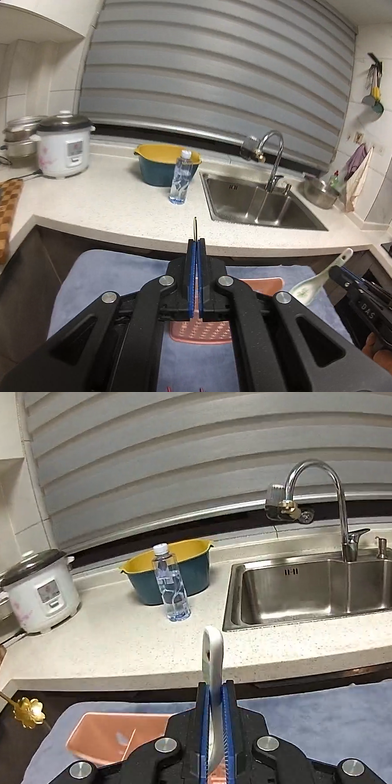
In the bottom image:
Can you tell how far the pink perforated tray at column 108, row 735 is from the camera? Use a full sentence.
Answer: The depth of the pink perforated tray at column 108, row 735 is 27.8 cm.
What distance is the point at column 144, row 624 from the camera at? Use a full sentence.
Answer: The distance between the lens and the point at column 144, row 624 is 66.5 cm.
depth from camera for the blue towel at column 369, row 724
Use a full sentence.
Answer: Along the camera's viewing axis, the blue towel at column 369, row 724 is 29.3 cm out.
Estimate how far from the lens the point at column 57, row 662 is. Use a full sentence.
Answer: The z-distance from the camera to the point at column 57, row 662 is 59.7 cm.
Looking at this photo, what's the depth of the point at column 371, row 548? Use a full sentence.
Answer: Relative to the camera, the point at column 371, row 548 sits at a depth of 81.3 cm.
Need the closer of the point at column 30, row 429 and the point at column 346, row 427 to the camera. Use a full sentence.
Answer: The point at column 30, row 429 and the point at column 346, row 427 differ in depth, and the closer of them is the point at column 346, row 427.
